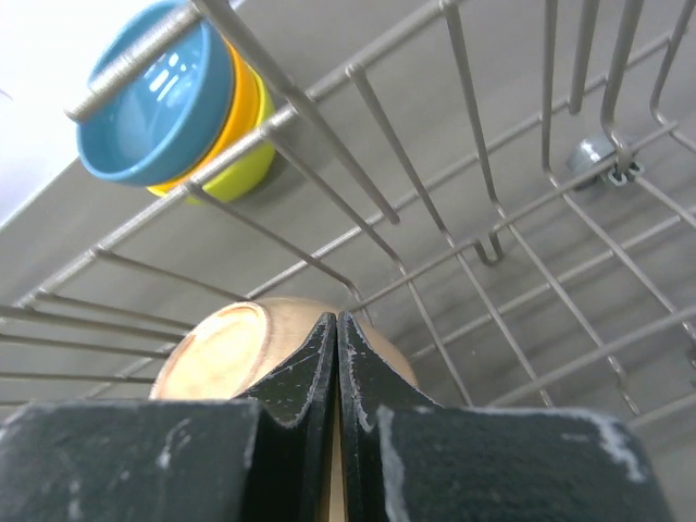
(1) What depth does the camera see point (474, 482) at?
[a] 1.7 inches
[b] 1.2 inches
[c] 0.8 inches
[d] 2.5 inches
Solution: b
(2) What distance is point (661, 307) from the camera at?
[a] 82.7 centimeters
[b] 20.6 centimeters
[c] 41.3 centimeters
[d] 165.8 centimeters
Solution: b
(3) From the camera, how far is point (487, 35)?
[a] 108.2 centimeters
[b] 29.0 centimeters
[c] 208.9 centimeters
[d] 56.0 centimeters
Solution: b
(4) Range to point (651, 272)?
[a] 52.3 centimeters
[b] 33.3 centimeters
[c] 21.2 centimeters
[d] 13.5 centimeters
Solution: c
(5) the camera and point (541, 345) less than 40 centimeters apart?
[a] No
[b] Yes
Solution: b
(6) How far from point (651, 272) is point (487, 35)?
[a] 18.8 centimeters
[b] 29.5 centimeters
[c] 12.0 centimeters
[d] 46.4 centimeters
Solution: a
